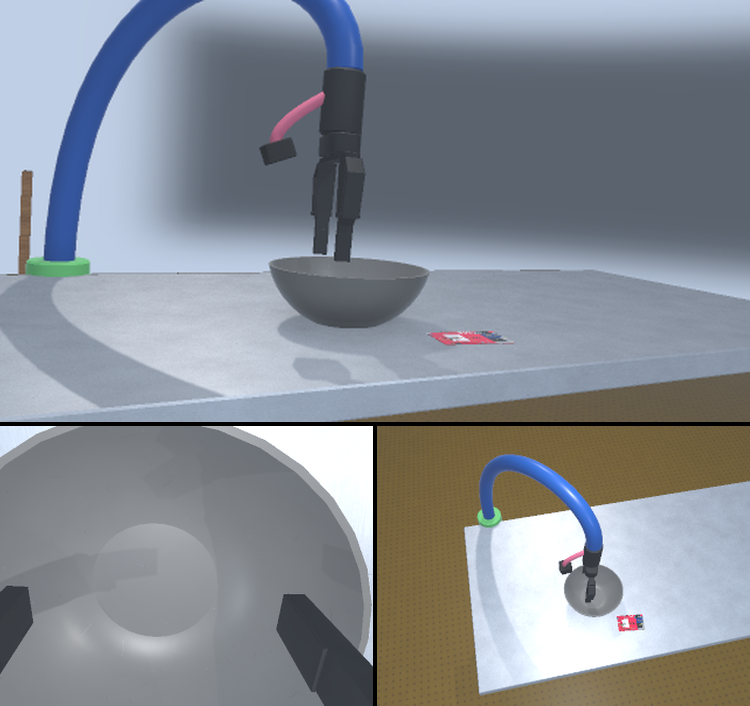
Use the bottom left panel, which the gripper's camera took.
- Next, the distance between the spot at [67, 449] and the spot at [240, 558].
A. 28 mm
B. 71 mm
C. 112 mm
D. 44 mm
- C.
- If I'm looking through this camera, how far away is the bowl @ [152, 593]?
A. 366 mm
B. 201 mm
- B.
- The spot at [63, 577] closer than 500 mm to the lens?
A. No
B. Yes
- B.
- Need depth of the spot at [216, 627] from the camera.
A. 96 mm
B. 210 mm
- B.
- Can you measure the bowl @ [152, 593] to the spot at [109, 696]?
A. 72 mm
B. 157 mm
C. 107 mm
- A.
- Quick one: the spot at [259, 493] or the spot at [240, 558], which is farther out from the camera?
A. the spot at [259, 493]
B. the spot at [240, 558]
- B.
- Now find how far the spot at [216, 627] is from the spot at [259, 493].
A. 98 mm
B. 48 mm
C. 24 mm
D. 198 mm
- A.
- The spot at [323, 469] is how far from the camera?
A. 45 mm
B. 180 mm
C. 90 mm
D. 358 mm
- B.
